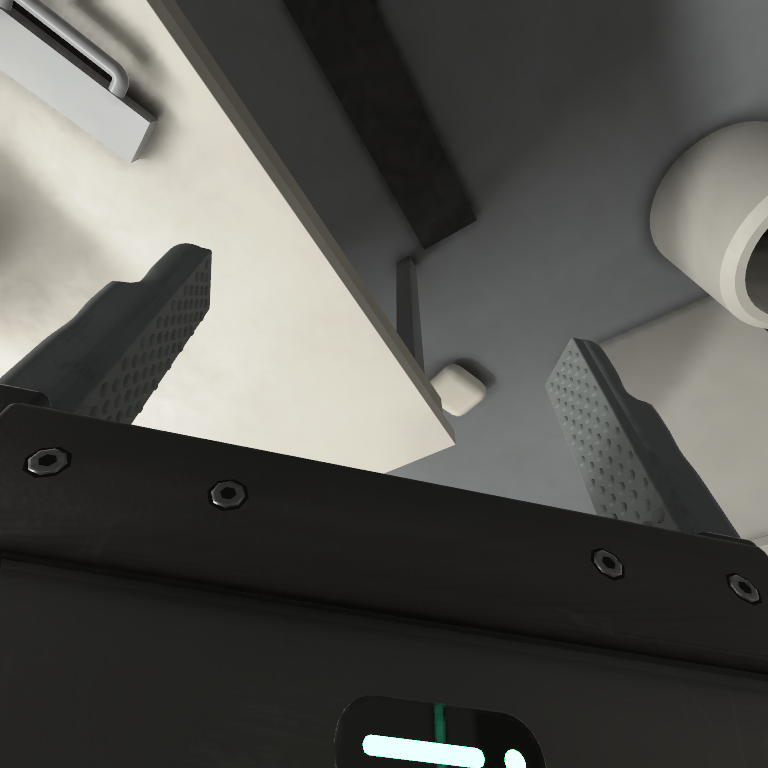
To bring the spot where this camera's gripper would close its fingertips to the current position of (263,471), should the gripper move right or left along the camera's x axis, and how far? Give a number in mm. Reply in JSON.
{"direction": "left", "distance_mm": 18}

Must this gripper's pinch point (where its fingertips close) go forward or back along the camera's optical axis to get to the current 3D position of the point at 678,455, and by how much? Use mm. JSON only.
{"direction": "back", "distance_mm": 38}

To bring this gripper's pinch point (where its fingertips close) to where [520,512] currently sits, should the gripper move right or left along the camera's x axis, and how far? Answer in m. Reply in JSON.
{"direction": "right", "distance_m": 0.017}

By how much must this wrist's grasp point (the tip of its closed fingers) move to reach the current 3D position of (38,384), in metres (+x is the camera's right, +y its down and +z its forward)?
(-0.061, 0.019, -0.070)

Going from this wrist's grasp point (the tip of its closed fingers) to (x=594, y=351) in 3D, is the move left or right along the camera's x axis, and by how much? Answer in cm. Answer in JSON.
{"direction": "right", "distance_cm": 6.1}

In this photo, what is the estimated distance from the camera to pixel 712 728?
5.0 cm

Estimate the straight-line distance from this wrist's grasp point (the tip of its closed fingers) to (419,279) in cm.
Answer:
136.4

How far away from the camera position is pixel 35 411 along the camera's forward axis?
0.202 feet

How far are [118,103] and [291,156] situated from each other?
792 mm

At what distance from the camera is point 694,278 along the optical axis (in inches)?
47.46

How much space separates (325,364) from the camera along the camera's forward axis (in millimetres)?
776

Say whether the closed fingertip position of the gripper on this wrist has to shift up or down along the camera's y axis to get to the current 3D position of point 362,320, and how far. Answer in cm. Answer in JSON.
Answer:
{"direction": "up", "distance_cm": 7.6}

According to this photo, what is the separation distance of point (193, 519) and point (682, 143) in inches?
61.36

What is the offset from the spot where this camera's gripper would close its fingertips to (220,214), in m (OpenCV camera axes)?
(-0.218, -0.204, 0.487)

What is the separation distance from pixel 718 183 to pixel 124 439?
1.364 metres

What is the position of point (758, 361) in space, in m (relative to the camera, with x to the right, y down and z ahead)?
(0.955, -0.057, 1.237)

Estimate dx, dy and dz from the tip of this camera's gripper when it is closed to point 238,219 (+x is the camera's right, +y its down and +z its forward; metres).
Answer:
(-0.195, -0.198, 0.490)

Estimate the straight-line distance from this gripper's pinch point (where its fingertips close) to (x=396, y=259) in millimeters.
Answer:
1337

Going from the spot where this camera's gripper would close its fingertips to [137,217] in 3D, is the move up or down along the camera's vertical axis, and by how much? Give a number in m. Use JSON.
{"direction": "up", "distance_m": 0.201}

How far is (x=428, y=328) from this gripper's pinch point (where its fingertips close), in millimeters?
1442
